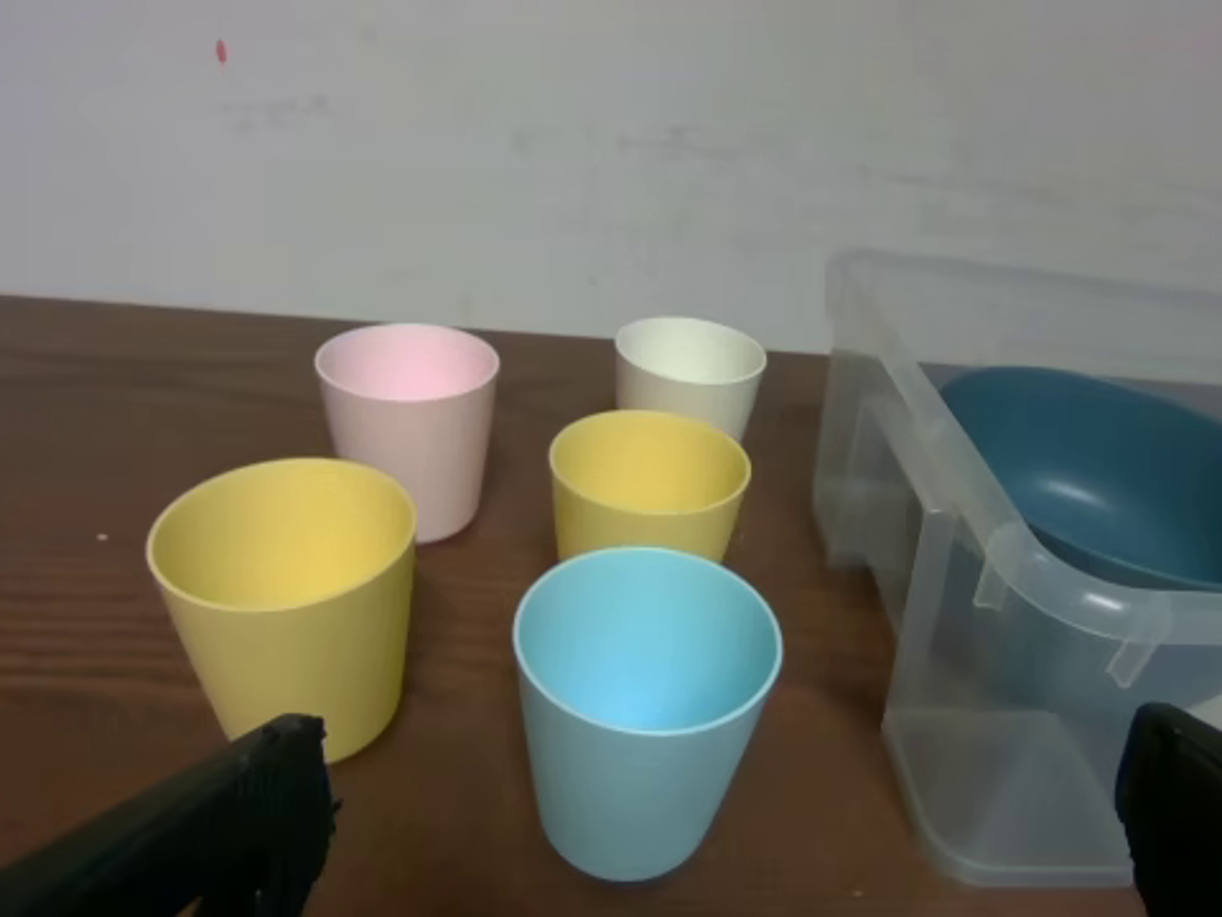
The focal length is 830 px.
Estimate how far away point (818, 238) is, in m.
0.589
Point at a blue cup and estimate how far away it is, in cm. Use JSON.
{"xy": [647, 635], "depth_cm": 27.7}
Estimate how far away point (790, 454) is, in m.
0.504
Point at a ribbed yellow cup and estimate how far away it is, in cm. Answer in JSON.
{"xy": [281, 546], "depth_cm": 29.3}
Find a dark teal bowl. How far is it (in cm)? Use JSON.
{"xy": [1164, 500], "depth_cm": 39.7}
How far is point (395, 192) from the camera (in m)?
0.539
